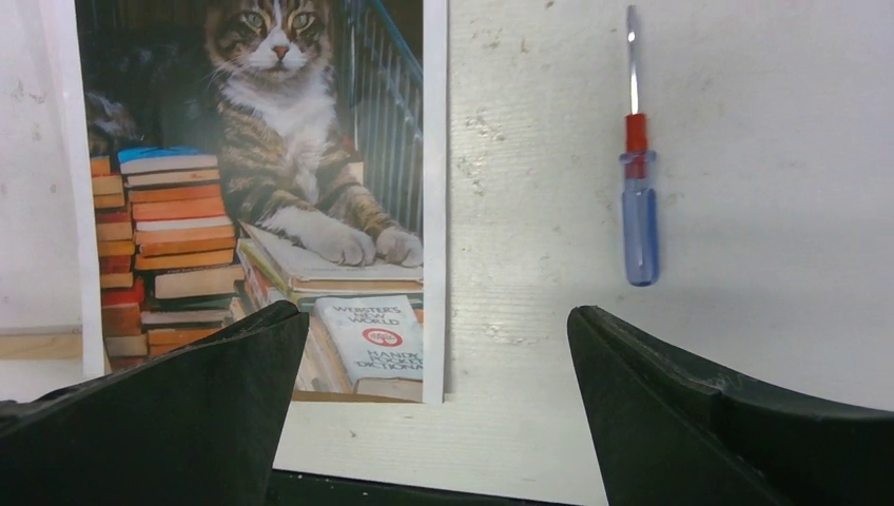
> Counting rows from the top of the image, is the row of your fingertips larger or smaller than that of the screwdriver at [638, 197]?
The row number is larger for the fingertips.
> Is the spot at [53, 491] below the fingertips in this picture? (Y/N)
Y.
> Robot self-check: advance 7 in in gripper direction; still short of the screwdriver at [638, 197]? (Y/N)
N
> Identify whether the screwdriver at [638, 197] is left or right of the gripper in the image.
I'm going with right.
